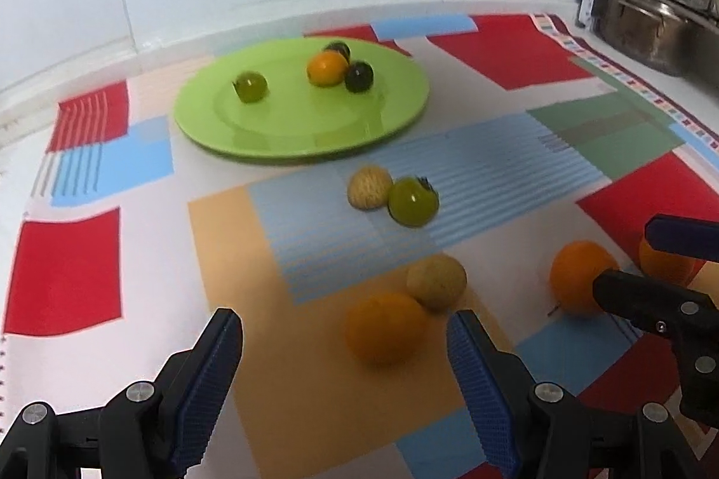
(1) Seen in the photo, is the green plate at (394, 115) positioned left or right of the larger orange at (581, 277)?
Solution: Left.
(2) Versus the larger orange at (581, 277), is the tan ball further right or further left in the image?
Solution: Left.
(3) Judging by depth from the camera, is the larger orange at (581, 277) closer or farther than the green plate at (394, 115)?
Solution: Closer.
